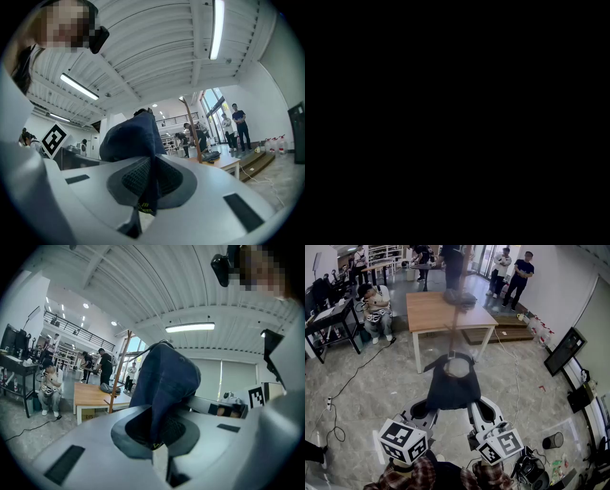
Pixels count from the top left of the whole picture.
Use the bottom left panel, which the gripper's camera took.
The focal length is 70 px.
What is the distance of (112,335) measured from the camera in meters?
6.253

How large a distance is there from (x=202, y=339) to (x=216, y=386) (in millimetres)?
1876

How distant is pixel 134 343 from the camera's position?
5.763m

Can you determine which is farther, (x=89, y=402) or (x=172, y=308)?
(x=172, y=308)

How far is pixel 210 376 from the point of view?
2460 millimetres

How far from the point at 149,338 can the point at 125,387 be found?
2815mm

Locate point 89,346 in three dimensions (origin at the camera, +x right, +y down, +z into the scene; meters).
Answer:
(-5.480, -1.888, 4.947)

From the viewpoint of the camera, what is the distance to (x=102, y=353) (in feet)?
6.939

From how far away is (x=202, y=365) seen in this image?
2.715 metres

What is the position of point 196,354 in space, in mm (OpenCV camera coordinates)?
(1891, -601, 2772)

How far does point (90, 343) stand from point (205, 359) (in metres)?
8.224

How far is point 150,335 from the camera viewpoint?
2694 mm

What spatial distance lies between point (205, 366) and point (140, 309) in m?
3.150

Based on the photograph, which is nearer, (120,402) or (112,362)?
(120,402)

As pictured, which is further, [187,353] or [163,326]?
[187,353]

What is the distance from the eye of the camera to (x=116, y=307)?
1549 millimetres

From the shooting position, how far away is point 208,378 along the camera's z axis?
8.147 ft
